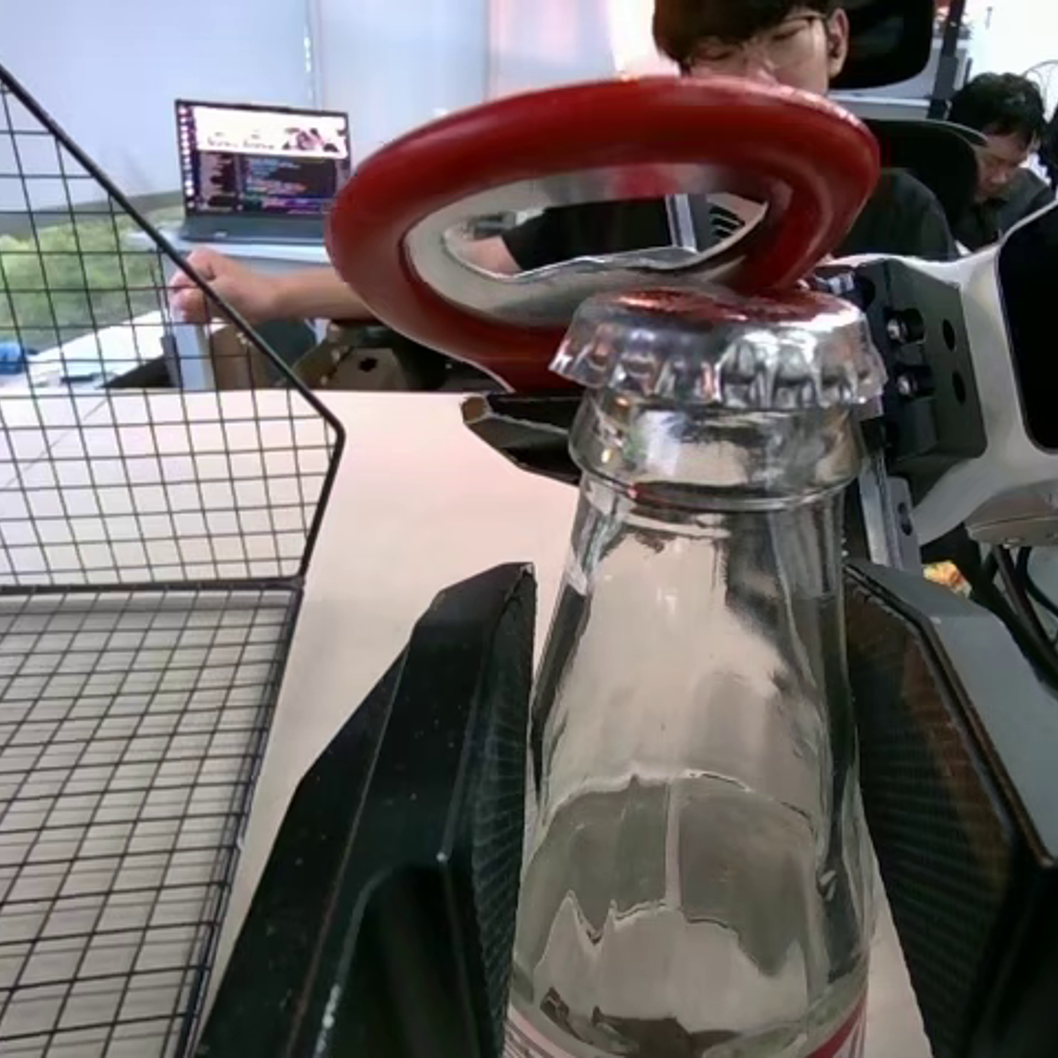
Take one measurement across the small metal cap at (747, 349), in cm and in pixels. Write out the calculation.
Actual size: about 3.0 cm
Edge pixels: (563, 345), (878, 353)
Apparent size = sqrt((878 - 563)^2 + (353 - 345)^2) = 315 px
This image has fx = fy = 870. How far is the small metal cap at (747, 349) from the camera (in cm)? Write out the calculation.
Depth = focal length * actual size / apparent size = 870 * 3.0 / 315 = 8.3 cm
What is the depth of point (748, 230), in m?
0.083
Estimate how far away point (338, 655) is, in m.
0.328
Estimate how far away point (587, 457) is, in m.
0.088
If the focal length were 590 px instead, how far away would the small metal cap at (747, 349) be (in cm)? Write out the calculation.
Depth = focal length * actual size / apparent size = 590 * 3.0 / 315 = 5.6 cm
